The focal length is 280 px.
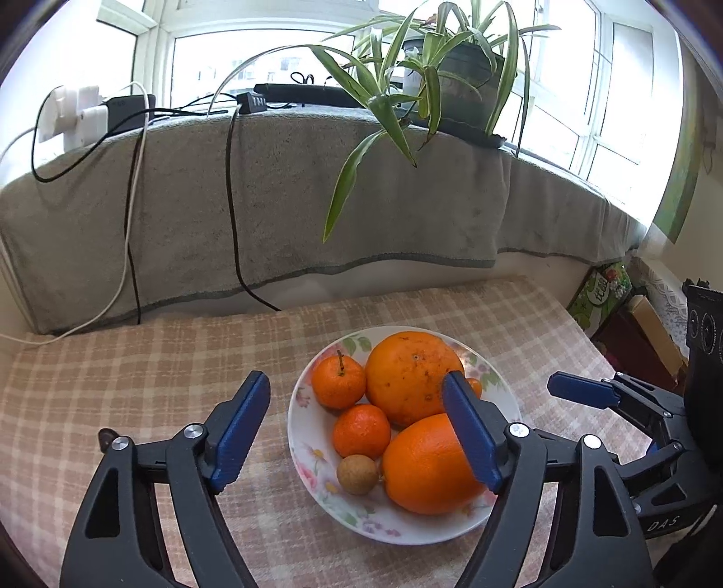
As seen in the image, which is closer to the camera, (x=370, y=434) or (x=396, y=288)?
(x=370, y=434)

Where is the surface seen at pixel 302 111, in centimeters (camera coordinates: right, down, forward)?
(-4.7, -16.4, 19.8)

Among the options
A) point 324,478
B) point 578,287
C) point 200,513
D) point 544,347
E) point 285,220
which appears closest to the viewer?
point 200,513

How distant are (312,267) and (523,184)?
0.306 m

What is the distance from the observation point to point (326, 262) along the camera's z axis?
0.986ft

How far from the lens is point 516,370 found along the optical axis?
26.4cm

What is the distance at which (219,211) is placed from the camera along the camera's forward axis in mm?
224

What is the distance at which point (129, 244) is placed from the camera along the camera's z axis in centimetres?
20.2

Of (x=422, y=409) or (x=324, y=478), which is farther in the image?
(x=422, y=409)

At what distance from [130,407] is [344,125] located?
0.313 metres

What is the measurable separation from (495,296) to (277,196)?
0.317 meters

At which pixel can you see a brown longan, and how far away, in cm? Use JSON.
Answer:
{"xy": [356, 474], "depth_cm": 13.7}

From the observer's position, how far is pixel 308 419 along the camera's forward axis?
0.176m

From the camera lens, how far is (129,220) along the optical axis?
184mm

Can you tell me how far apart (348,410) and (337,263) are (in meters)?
0.175

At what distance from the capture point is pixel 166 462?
0.054 metres

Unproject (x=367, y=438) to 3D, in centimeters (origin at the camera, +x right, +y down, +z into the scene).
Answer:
(0.7, 8.5, 15.7)

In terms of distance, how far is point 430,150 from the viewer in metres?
0.248
